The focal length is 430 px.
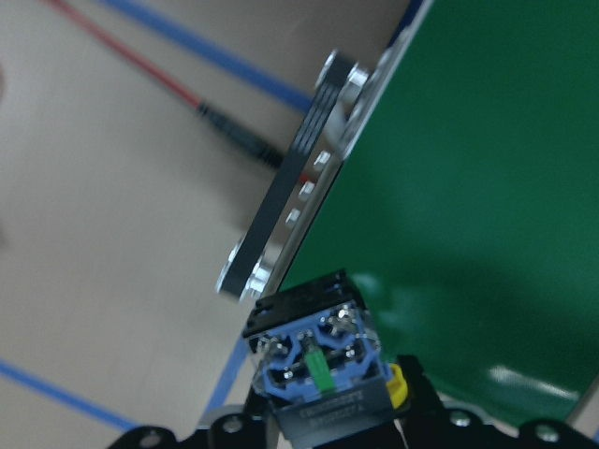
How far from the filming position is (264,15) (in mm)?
244

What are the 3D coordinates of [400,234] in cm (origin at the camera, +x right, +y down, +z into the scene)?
(4.2, 0.3, 18.6)

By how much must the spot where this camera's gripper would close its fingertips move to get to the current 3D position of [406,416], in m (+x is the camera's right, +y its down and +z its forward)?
(0.015, -0.007, -0.046)

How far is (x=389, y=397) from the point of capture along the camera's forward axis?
11.6 centimetres

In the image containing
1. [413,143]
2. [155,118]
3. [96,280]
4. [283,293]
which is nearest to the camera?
[283,293]

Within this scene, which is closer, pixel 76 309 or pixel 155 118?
pixel 155 118

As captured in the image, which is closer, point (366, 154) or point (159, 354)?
point (366, 154)

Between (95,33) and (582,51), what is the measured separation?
24.6 centimetres

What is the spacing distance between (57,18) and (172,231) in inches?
5.46

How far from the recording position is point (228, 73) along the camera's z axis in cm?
25.0

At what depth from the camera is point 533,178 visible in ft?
0.587

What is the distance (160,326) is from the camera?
0.922 ft

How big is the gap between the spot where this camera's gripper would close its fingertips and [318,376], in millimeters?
49

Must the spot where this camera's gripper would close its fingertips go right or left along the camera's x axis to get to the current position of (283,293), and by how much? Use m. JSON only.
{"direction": "left", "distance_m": 0.018}

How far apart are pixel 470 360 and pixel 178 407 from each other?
19.5 centimetres

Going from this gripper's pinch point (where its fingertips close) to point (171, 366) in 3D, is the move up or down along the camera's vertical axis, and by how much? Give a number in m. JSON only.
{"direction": "down", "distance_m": 0.035}

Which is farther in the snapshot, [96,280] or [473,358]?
[96,280]

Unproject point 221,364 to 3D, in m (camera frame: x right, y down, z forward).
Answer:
(-0.053, 0.090, 0.284)

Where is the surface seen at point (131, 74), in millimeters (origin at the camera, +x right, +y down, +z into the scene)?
(-99, -89, 253)

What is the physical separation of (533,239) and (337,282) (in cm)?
10.1

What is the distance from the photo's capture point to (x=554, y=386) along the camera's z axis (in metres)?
0.195

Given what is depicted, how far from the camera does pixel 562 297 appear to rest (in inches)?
7.36

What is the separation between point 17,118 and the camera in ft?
0.854

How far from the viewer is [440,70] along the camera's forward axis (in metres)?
0.174

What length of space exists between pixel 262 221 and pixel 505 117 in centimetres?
11.4

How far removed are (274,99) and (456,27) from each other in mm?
112

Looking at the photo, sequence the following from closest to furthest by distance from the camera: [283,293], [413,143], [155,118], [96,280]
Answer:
[283,293]
[413,143]
[155,118]
[96,280]
